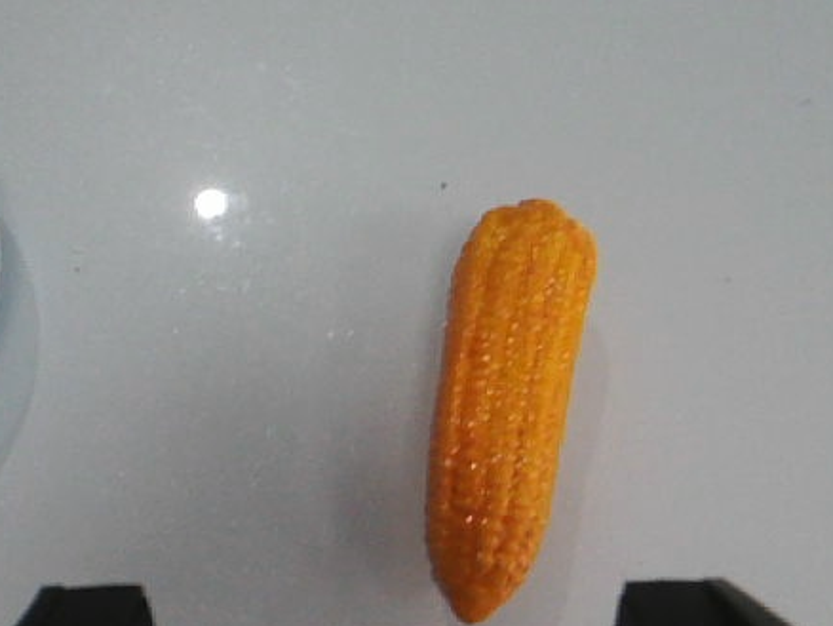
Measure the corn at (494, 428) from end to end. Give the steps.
Physical size ≈ 13.7 cm
Edge pixels: (459, 618), (538, 201)
Size in pixels = √((538 - 459)² + (618 - 201)²) = 424 px
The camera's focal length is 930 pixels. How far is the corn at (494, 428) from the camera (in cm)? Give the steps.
Distance = focal length · physical size / size in pixels = 930 · 13.7 / 424 = 30.0 cm
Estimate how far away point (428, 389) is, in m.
0.33
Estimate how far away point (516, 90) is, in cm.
37.1
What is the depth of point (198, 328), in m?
0.34
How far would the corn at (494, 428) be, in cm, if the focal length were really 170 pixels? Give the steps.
Distance = focal length · physical size / size in pixels = 170 · 13.7 / 424 = 5.5 cm
